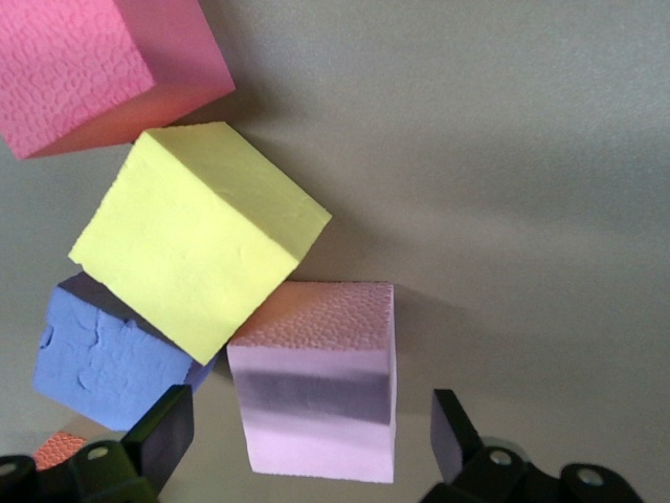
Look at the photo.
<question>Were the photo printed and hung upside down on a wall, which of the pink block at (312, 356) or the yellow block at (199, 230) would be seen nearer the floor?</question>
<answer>the yellow block</answer>
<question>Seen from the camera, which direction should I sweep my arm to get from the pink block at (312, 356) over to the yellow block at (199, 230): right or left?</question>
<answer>left</answer>
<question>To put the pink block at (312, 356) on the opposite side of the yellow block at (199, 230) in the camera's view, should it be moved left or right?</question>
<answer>left</answer>
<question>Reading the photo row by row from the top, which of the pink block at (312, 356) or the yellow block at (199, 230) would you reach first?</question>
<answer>the yellow block</answer>
